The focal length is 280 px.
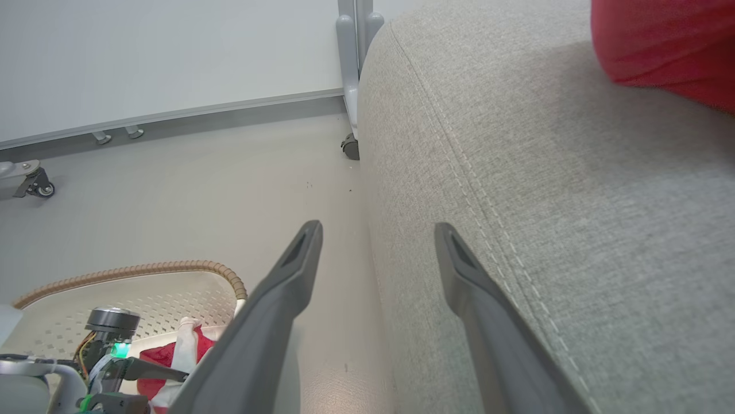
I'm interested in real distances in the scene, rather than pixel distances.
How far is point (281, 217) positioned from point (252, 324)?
49.8 cm

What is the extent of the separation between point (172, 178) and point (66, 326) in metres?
0.38

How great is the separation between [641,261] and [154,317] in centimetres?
49.3

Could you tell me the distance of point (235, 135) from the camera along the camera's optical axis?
726 millimetres

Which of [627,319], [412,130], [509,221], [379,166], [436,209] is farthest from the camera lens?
[379,166]

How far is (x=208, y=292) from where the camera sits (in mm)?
351

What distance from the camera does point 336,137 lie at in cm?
69.9

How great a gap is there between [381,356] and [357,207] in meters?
0.27

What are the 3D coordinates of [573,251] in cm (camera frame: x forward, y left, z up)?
(10.4, -7.9, -1.7)

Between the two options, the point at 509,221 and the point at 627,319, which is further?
the point at 509,221

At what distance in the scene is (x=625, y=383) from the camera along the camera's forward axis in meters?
0.08

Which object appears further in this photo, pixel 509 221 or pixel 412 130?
pixel 412 130

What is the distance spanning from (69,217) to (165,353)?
495 mm

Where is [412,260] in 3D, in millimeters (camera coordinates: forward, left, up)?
(166, -28, -32)

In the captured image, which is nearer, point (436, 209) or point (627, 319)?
point (627, 319)

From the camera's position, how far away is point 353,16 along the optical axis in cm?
59.6

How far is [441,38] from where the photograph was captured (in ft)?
0.74

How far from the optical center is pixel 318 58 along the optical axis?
650mm

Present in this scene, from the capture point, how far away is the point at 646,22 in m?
0.09

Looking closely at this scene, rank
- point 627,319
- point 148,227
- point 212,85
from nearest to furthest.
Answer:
point 627,319 < point 148,227 < point 212,85

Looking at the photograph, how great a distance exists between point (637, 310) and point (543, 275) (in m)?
0.03

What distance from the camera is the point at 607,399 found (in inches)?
3.22

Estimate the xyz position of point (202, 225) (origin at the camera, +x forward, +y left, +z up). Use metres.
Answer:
(0.544, 0.319, -0.037)
